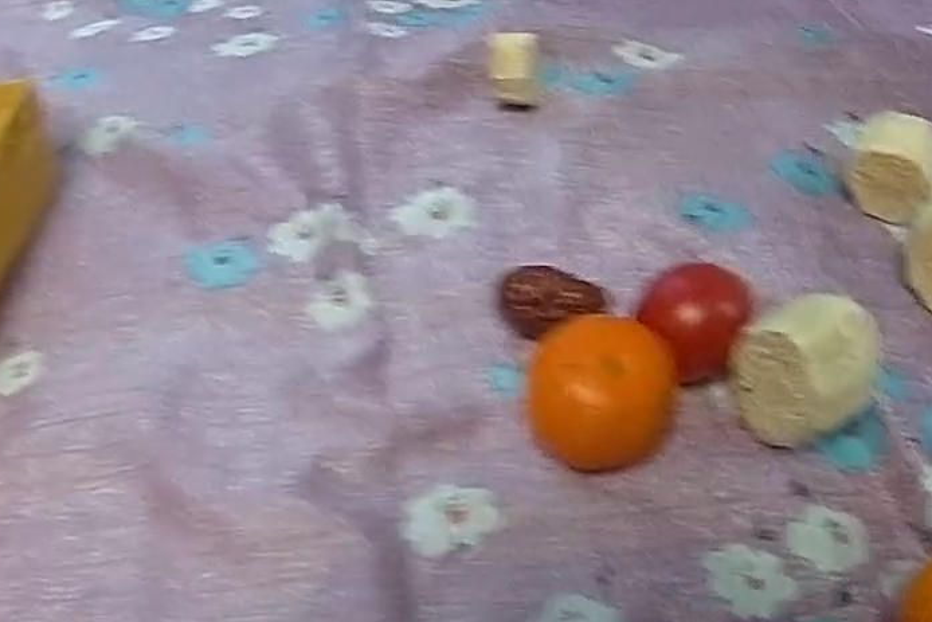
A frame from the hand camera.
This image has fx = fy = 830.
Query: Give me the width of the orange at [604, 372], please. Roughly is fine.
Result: My estimate is 3 cm.
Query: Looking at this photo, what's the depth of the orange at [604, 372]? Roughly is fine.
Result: The depth is 18 cm.
